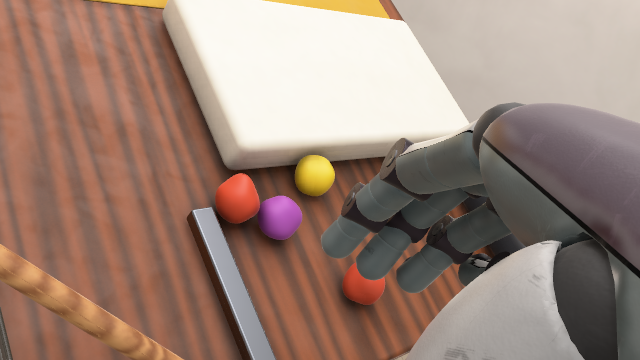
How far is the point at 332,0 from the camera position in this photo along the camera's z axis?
1005 millimetres

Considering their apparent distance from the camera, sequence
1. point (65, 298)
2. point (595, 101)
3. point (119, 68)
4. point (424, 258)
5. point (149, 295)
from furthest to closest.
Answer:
point (595, 101), point (119, 68), point (149, 295), point (65, 298), point (424, 258)

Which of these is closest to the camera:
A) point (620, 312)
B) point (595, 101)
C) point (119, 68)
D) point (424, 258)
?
point (620, 312)

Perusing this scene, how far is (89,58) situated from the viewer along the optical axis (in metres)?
0.643

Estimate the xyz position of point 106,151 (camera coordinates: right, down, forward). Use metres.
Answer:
(-0.221, -0.029, 0.587)

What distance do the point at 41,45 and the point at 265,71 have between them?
0.827 feet

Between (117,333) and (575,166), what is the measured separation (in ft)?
1.306

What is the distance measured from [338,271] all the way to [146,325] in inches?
9.36

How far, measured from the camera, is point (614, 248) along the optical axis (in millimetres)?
75

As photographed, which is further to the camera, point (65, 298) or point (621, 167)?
point (65, 298)

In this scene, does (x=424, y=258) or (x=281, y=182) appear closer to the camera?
(x=424, y=258)

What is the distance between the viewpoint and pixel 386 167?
0.185 meters

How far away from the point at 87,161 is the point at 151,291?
5.88 inches

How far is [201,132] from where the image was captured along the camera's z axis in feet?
2.203

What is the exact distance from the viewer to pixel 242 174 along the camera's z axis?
0.610 m

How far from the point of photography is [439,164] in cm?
15.0

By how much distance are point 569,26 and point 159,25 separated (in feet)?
4.276

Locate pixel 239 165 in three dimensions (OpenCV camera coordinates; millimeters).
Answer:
(-92, -17, 649)

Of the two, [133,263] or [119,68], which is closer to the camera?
[133,263]

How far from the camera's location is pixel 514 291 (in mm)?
81

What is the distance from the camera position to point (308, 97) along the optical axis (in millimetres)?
727

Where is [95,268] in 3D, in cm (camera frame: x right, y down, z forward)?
(-20.3, 8.0, 51.3)

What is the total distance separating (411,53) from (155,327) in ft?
2.050
